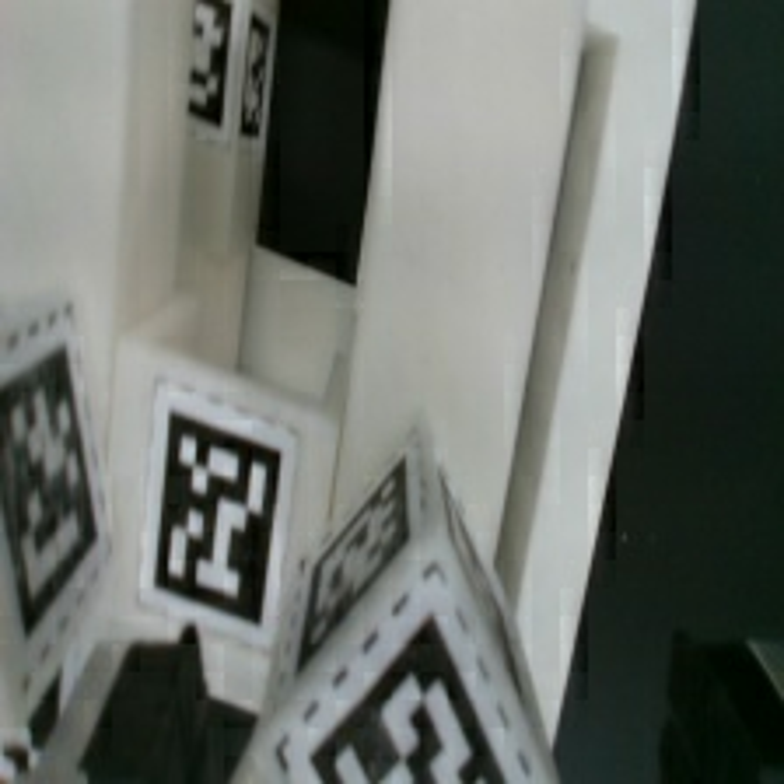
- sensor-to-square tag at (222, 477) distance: 104 mm.
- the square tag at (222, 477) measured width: 25 mm.
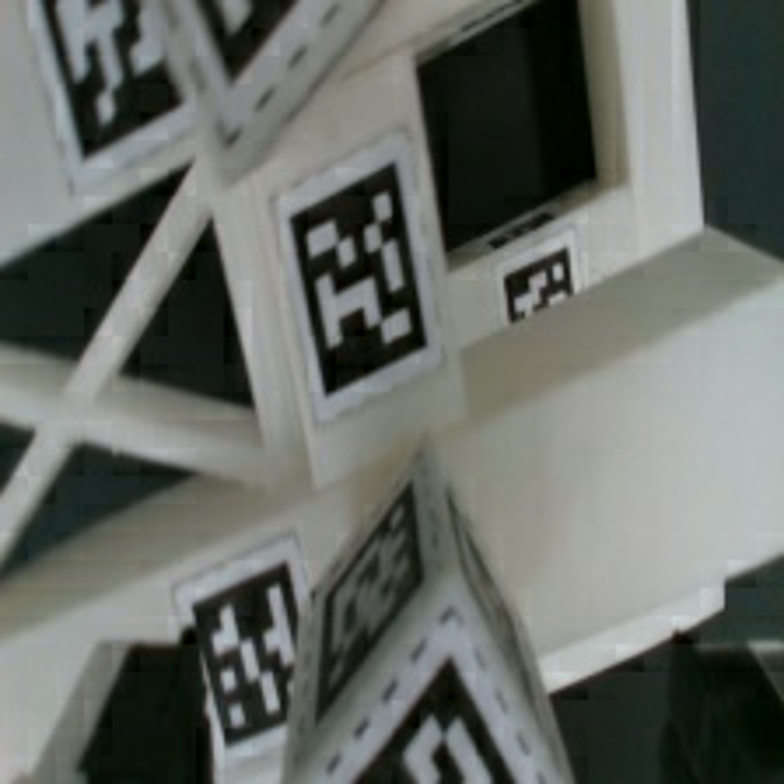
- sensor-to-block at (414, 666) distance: 74 mm.
